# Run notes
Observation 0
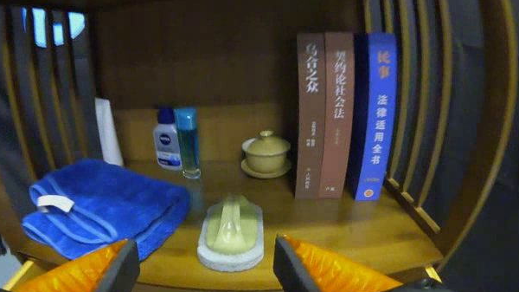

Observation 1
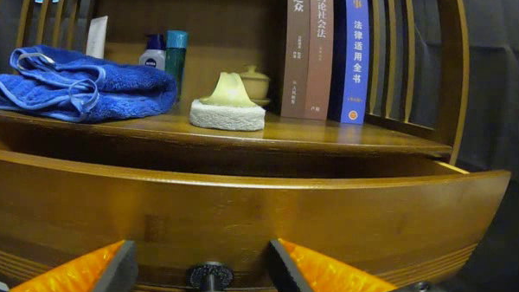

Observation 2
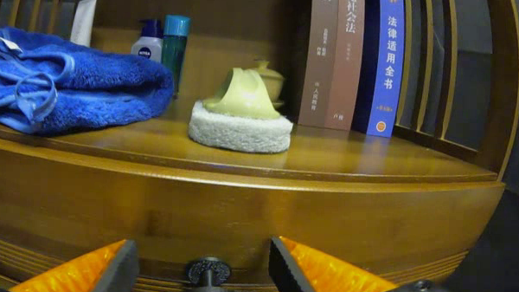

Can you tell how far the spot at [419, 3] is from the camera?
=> ~33.1 centimeters.
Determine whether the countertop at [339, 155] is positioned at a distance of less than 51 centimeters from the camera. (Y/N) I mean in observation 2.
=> Y.
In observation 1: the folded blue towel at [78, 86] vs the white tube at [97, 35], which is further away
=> The white tube.
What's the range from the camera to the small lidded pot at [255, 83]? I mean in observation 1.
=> ~46.8 centimeters.
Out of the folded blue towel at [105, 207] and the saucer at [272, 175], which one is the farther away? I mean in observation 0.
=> The saucer.
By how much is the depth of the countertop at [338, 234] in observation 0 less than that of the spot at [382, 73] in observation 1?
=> 10.4 centimeters.
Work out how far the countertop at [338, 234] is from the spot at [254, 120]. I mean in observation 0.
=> ~29.4 centimeters.
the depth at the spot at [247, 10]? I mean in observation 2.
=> ~44.5 centimeters.
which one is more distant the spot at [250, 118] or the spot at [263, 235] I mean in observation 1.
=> The spot at [250, 118].
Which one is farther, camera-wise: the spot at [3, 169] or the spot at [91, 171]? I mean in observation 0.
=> The spot at [3, 169].
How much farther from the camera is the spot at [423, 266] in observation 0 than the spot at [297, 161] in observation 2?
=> 8.1 centimeters.
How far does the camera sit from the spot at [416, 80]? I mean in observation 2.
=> ~35.8 centimeters.
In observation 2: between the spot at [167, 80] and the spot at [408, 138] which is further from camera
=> The spot at [408, 138].
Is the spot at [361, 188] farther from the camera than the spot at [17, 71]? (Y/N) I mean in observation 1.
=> N.
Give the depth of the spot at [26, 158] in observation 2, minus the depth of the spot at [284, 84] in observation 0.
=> -40.1 centimeters.
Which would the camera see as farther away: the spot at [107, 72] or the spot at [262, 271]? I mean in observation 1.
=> The spot at [107, 72].
